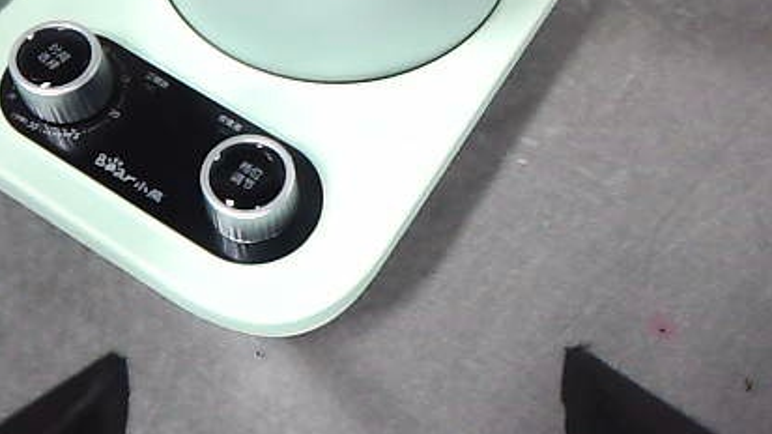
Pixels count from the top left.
Operator: Which side of the knob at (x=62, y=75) do I nudge, right or left, so it ends up closer to the middle of the image?
Robot: Left.
Operator: Rotate the picture 90 degrees anticlockwise: which edge, top or bottom, is the knob now closer to?
Robot: Bottom.
